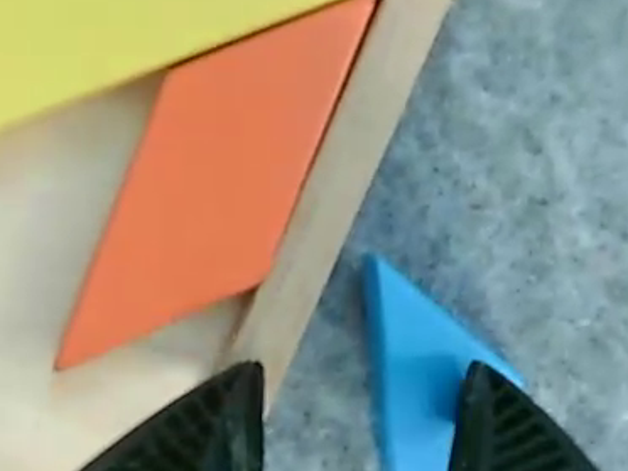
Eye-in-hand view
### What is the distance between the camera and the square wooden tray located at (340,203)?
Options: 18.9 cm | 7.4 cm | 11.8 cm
11.8 cm

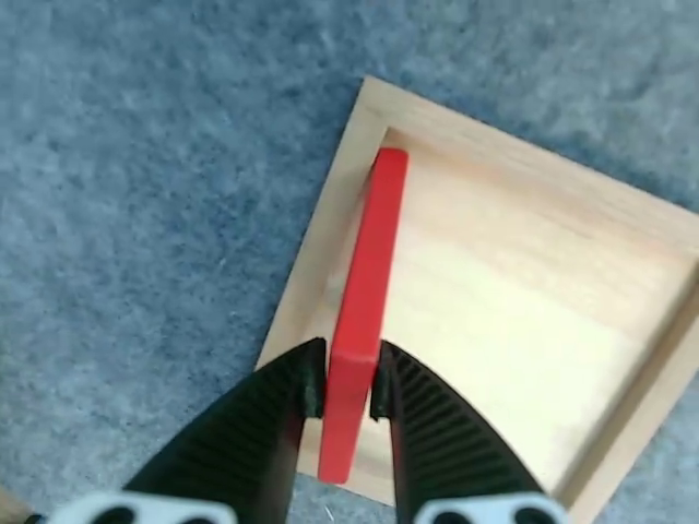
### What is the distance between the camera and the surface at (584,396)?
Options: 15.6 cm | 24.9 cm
15.6 cm

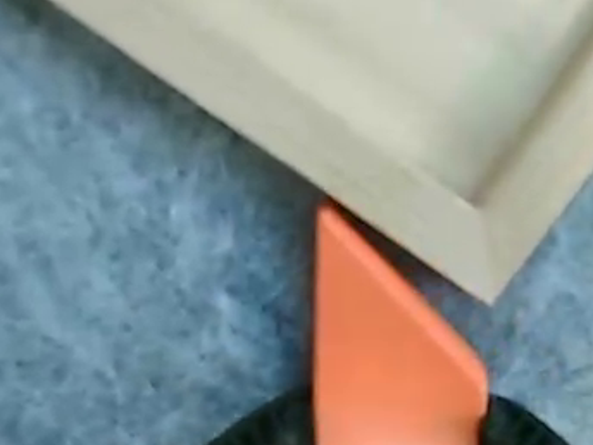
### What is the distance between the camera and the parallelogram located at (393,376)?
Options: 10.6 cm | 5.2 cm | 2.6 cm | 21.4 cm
10.6 cm

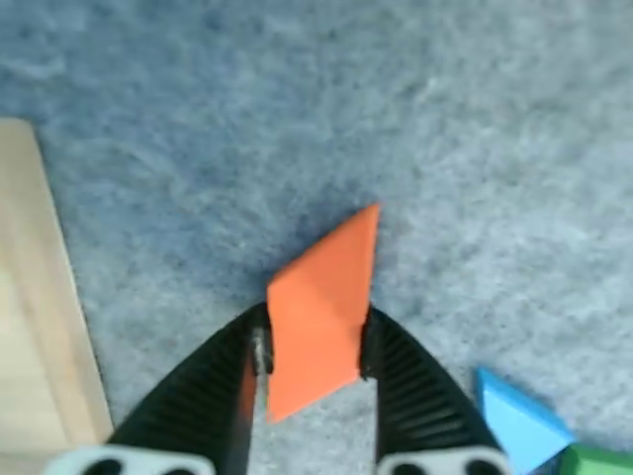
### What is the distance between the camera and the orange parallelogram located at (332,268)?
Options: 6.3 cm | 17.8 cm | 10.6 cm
10.6 cm

